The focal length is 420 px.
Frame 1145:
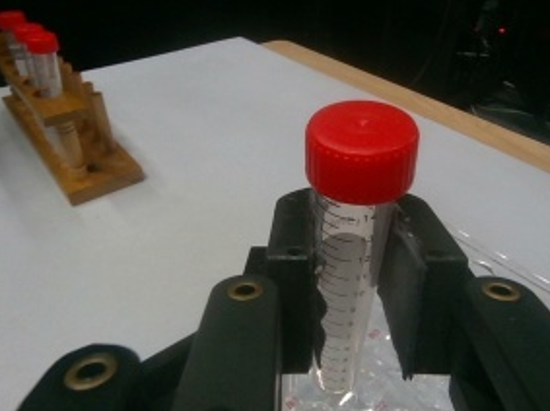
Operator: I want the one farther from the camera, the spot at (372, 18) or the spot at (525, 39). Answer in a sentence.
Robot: My answer is the spot at (525, 39).
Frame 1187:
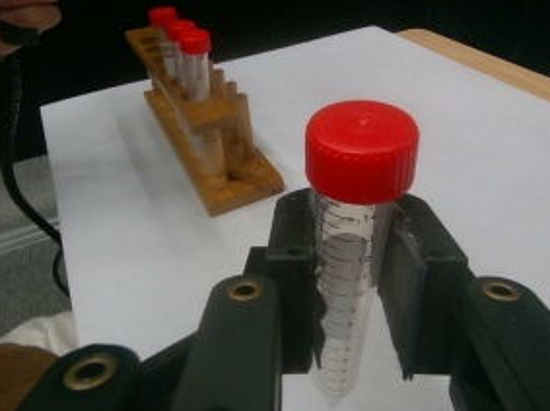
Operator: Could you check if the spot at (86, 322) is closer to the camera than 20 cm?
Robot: no
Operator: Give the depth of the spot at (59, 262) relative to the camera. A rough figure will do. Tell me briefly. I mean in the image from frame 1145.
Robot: Roughly 33 cm.
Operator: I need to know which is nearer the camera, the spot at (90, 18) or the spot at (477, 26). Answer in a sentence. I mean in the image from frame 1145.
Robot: I'd say the spot at (90, 18).
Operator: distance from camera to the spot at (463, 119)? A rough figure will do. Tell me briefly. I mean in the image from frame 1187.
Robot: Around 43 cm.
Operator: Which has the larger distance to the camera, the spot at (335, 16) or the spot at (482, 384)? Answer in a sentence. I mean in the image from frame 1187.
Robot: That's the spot at (335, 16).
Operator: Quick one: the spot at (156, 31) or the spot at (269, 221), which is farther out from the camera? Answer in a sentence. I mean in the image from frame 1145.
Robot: The spot at (156, 31) is farther.
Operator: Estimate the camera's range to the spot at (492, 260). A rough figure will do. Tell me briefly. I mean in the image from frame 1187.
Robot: About 28 cm from the camera.
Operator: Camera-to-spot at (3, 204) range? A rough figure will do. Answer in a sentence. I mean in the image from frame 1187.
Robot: I'd say 148 cm.
